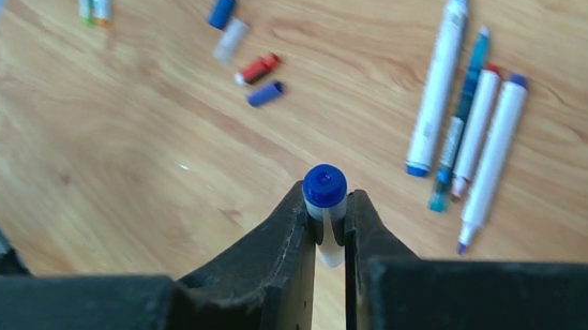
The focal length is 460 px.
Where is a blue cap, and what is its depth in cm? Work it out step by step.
Location: (325, 179)
Endpoints: (303, 185), (346, 185)
Size in pixels = 346 − 303 = 43 px
Physical size ≈ 1.0 cm
Distance from the camera = focal length × physical size ÷ size in pixels = 460 × 1.0 ÷ 43 = 10.7 cm
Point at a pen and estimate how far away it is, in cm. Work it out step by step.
Location: (456, 125)
Endpoints: (435, 210), (484, 27)
Size in pixels = √((484 − 435)² + (210 − 27)²) = 189 px
Physical size ≈ 11.9 cm
Distance from the camera = focal length × physical size ÷ size in pixels = 460 × 11.9 ÷ 189 = 29.0 cm
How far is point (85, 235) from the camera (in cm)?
48.0
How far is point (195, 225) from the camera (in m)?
0.40
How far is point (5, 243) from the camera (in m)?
0.56
